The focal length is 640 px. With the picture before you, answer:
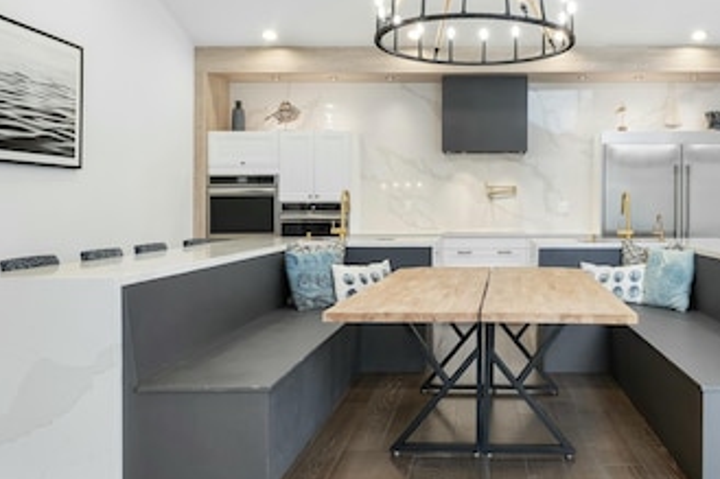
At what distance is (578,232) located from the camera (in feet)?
21.1

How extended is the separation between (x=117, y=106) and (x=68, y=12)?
78cm

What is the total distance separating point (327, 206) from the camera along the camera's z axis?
21.0 ft

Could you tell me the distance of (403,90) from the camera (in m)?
6.73

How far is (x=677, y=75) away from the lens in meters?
5.93

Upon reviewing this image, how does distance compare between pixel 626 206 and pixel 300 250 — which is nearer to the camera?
pixel 300 250

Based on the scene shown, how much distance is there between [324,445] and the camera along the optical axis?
3.11 m

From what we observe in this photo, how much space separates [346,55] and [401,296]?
392 centimetres

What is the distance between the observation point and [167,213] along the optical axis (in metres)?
6.18

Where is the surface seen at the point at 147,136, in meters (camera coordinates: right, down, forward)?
(-1.71, -0.88, 5.83)

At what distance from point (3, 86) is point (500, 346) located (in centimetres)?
362

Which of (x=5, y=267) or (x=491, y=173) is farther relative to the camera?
(x=491, y=173)

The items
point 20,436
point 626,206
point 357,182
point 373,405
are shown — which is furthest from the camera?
point 357,182

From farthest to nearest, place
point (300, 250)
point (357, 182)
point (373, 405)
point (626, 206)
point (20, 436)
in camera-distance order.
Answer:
point (357, 182) > point (626, 206) > point (300, 250) > point (373, 405) > point (20, 436)

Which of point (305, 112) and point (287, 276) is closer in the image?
point (287, 276)

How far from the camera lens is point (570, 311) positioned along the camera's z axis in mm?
2392

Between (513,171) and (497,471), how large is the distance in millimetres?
4350

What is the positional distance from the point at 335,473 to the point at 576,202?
4581mm

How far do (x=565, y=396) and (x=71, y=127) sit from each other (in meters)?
3.76

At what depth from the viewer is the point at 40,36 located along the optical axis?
14.9 feet

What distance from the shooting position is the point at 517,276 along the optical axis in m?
3.58

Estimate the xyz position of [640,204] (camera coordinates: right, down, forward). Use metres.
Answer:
(2.68, -0.33, 5.71)

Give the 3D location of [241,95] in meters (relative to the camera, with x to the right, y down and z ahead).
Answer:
(-1.18, -1.54, 7.10)
